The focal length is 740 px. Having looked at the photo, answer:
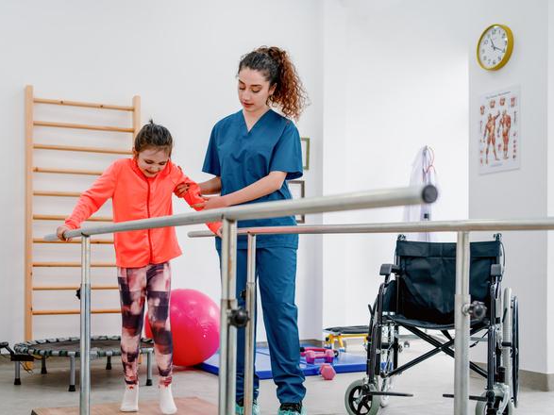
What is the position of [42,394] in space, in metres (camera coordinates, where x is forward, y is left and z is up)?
(3.89, 1.22, -0.98)

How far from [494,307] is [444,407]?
72cm

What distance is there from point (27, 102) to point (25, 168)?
1.39ft

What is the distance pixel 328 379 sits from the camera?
446 centimetres

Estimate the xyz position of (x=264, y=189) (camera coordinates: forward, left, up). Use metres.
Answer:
(2.51, 0.04, 0.06)

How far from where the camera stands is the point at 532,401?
3798 mm

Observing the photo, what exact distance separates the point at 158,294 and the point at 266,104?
0.87 metres

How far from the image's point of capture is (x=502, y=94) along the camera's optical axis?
4.51m

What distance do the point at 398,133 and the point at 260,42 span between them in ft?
5.87

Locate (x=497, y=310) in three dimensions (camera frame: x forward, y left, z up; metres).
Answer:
(3.20, -0.95, -0.45)

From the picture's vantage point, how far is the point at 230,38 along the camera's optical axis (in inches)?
220

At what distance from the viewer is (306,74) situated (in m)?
5.83

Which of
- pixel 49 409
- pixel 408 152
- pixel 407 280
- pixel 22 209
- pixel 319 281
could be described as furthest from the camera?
pixel 408 152

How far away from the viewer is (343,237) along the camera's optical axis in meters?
5.80

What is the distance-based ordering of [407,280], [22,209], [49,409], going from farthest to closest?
1. [22,209]
2. [407,280]
3. [49,409]

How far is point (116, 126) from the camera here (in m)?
5.14

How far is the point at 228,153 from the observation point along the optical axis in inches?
103

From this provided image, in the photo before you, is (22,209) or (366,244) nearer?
(22,209)

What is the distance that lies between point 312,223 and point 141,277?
9.76ft

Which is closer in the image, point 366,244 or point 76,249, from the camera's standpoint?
point 76,249

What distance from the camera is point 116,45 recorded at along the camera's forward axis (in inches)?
204

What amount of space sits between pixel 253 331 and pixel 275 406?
1.45m
